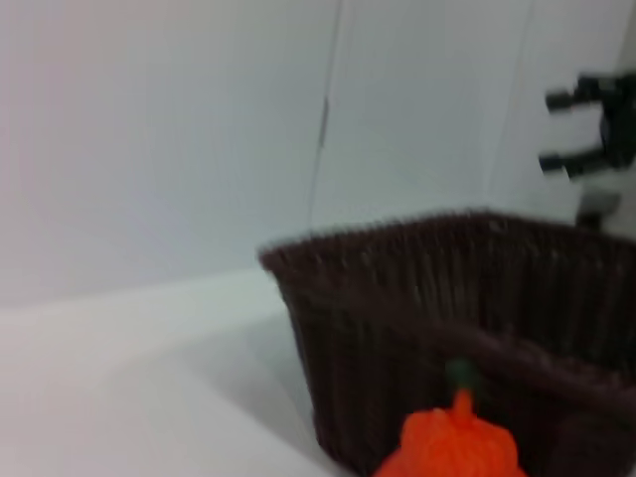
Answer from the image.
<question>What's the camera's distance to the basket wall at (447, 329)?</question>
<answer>11.0 in</answer>
